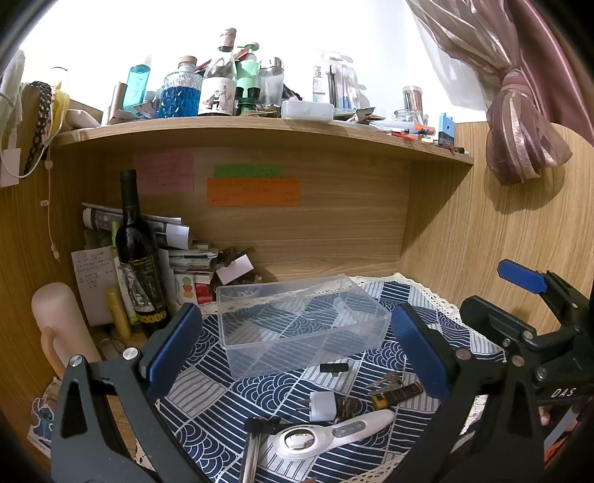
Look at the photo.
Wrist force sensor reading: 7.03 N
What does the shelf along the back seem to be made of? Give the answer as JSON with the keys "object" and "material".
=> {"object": "shelf", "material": "wood"}
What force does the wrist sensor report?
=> The wrist sensor reports a force of 7.03 N.
Of the spot @ (323,405) and the white handheld magnifier @ (327,435), which sits deeper in the scene? Answer in a sentence.
=> Measured from the camera, the farther of the spot @ (323,405) and the white handheld magnifier @ (327,435) is the spot @ (323,405).
Is the gap between the camera and the shelf @ (260,130) smaller than 38 centimetres? True or false?
=> True
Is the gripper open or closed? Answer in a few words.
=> It is open
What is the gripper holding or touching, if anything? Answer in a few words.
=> Nothing
